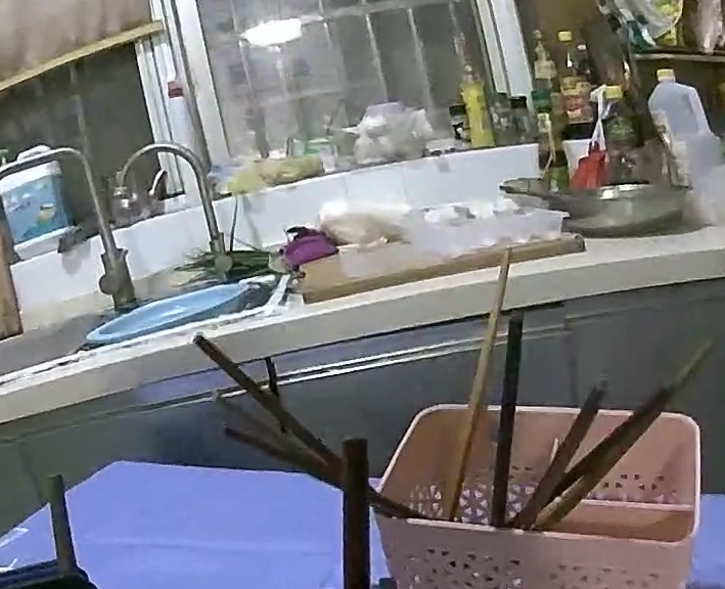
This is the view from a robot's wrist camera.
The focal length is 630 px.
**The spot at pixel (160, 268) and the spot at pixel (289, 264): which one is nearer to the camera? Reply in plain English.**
The spot at pixel (289, 264) is nearer.

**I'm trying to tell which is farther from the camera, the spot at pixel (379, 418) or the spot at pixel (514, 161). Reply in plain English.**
I'd go with the spot at pixel (514, 161).

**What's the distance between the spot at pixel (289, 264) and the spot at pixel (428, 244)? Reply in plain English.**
About 24.2 centimeters.

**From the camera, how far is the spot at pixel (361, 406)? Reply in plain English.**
The depth is 77.5 centimeters.

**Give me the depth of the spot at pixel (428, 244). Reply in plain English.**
93.5 centimeters, roughly.

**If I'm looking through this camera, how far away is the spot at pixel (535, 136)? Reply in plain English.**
125.3 centimeters from the camera.

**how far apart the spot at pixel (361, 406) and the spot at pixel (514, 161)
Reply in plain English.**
Approximately 69.9 centimeters.

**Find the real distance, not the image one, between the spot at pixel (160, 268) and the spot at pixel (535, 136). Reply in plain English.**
It's about 81.1 centimeters.

